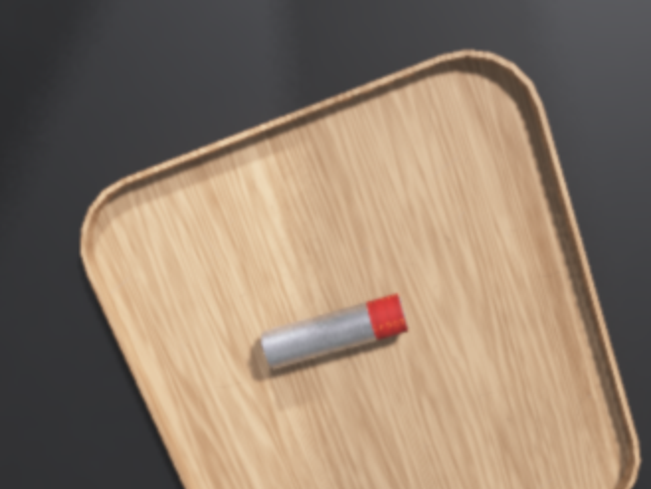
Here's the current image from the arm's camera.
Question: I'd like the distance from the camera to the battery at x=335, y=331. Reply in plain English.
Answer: About 11.0 in from the camera.

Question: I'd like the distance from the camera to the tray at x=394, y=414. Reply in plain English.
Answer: About 11.8 in from the camera.

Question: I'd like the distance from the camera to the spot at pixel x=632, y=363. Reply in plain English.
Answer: About 11.4 in from the camera.

